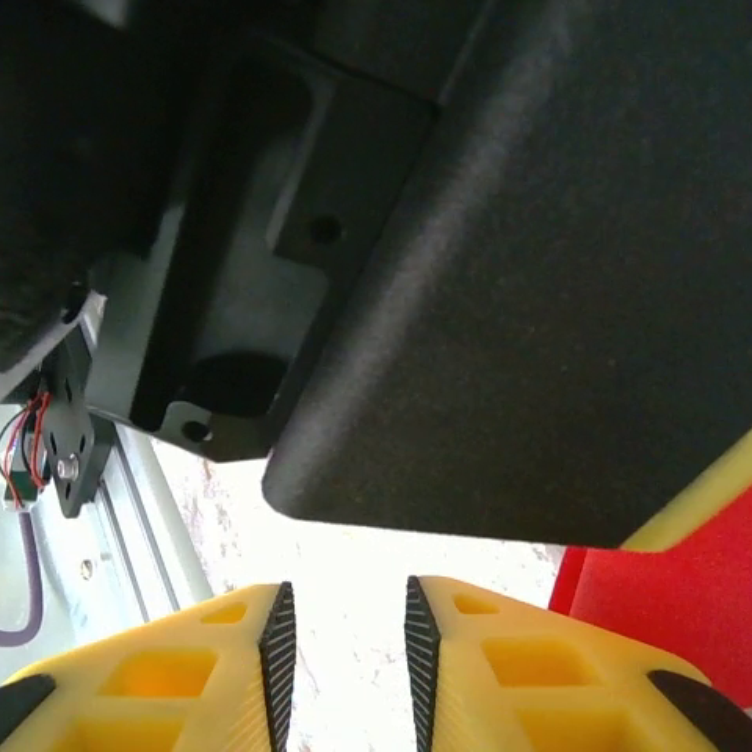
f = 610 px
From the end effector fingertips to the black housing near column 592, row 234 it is 70 mm.
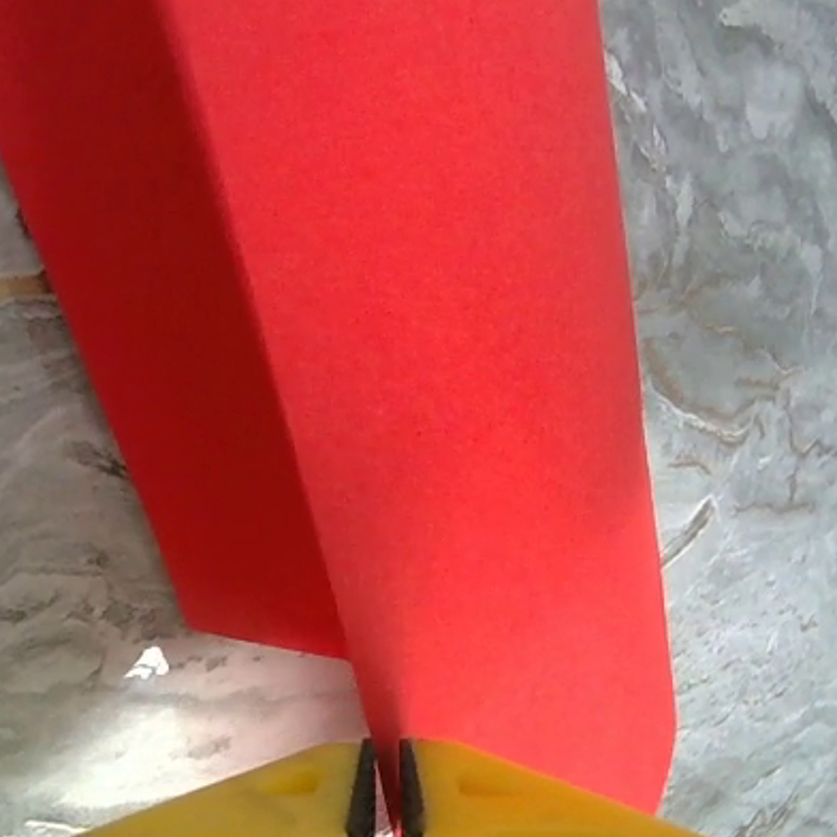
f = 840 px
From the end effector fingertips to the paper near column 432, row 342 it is 50 mm.
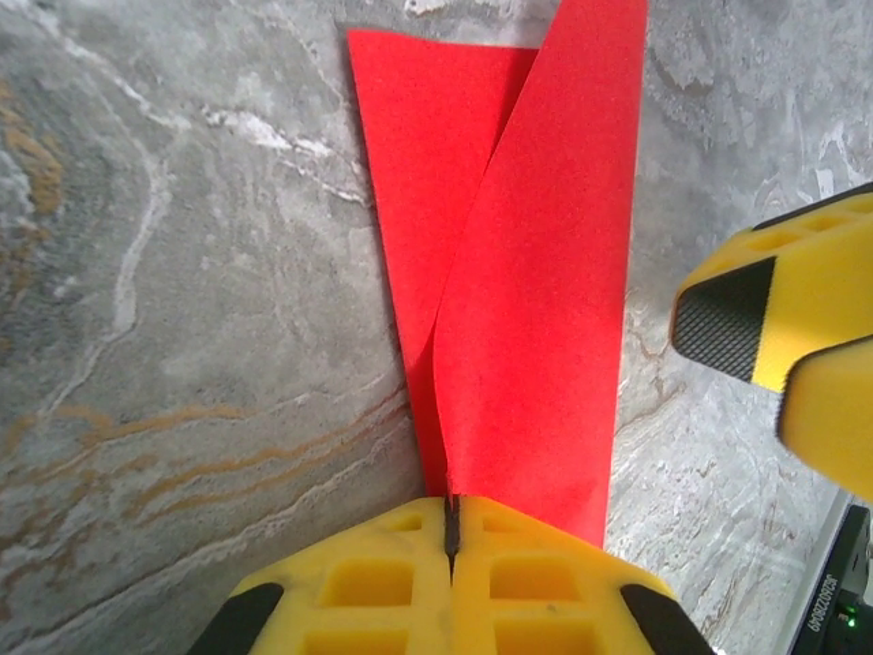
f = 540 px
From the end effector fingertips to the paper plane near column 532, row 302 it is 46 mm.
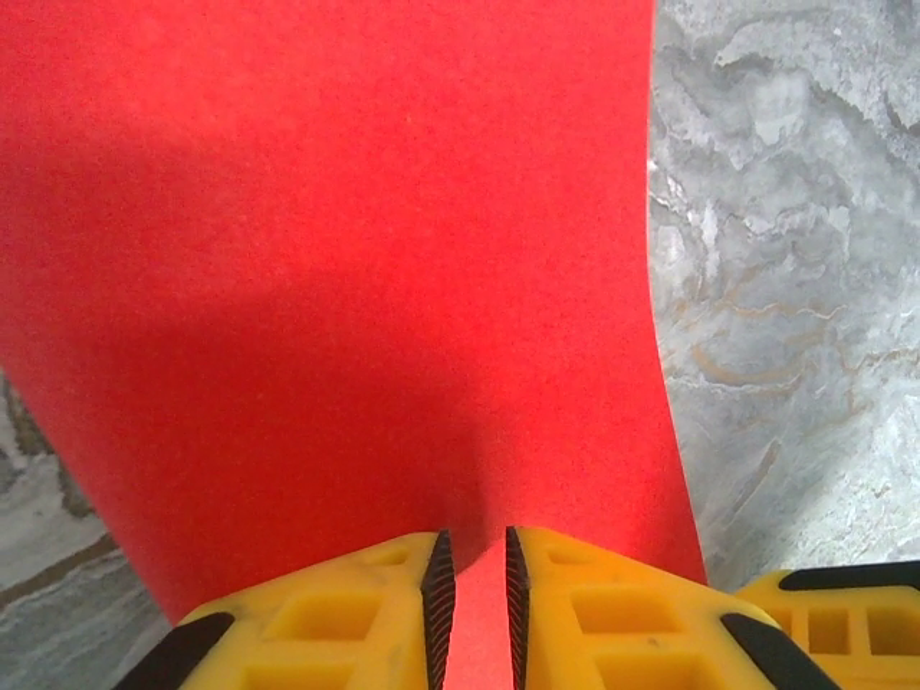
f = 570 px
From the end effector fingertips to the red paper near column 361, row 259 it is 52 mm.
